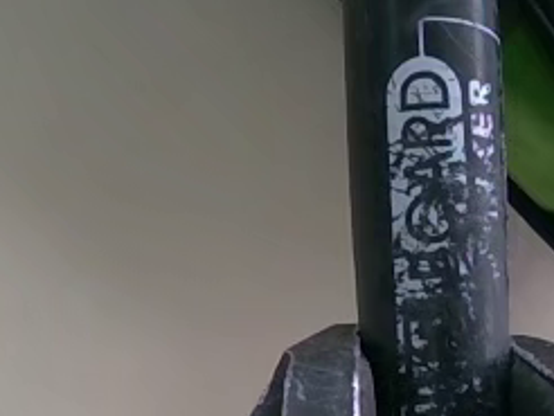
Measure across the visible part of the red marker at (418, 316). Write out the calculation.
Physical size ~ 1.5 cm
Edges: (360, 319), (508, 312)
Apparent size = sqrt((508 - 360)**2 + (319 - 312)**2) = 148 px
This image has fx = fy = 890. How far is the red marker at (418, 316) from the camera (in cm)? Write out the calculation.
Depth = focal length * physical size / apparent size = 890 * 1.5 / 148 = 9.0 cm
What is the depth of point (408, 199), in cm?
9.1
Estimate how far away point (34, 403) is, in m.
0.14
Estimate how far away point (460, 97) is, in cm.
9.3
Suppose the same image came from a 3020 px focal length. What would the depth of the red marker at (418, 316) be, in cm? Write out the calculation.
Depth = focal length * physical size / apparent size = 3020 * 1.5 / 148 = 30.6 cm
